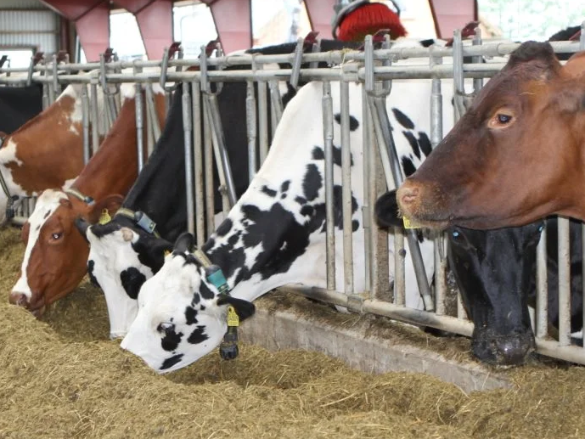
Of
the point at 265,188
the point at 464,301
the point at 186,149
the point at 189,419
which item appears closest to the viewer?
the point at 189,419

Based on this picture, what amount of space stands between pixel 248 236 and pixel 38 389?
1.34 m

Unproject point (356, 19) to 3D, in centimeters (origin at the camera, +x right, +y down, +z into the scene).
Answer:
(62, -193, 1105)

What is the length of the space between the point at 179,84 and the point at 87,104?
5.82 ft

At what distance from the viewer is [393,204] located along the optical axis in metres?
4.88

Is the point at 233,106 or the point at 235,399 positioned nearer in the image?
the point at 235,399

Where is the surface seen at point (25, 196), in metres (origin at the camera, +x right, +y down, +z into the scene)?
(-2.21, -0.19, 9.35)

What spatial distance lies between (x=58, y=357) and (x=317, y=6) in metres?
21.6

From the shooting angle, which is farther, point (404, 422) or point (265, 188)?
point (265, 188)

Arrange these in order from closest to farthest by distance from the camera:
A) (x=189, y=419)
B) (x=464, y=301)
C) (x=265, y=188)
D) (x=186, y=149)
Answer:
(x=189, y=419)
(x=464, y=301)
(x=265, y=188)
(x=186, y=149)

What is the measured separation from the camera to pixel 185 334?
560 cm

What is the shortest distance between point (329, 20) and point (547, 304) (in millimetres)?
21843

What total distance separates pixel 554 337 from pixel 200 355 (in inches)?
68.9

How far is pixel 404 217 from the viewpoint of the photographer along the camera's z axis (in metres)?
4.38

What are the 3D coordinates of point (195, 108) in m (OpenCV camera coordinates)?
(-0.60, -0.69, 7.03)

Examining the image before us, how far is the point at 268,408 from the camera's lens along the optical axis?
4.42m

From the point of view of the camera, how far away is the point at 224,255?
18.9ft

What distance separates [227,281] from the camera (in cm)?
568

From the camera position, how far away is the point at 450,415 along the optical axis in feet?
15.0

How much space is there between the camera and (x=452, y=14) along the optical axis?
22460 millimetres

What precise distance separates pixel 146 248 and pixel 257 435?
2.73 meters

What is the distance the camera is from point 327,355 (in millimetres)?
5949

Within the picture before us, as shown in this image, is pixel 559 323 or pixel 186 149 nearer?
pixel 559 323
